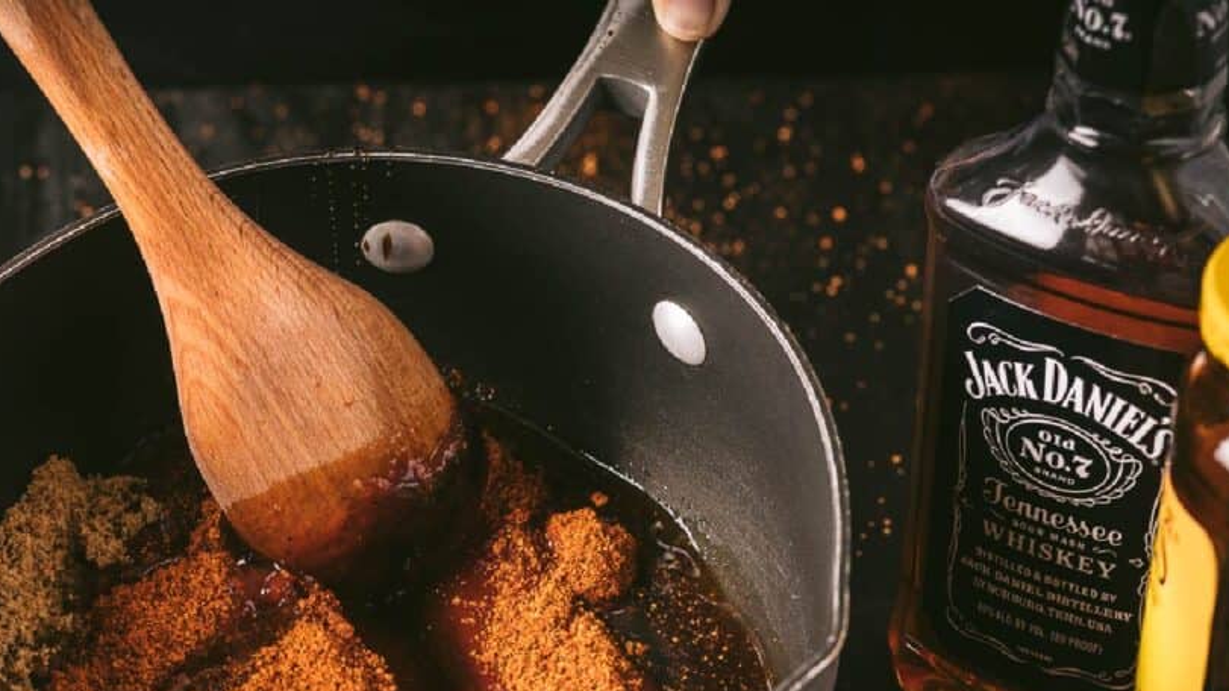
> Please tell me the depth of the black bottle label at (1046, 488) as seen from the camera. No need to be exact.
I'd estimate 27 inches.
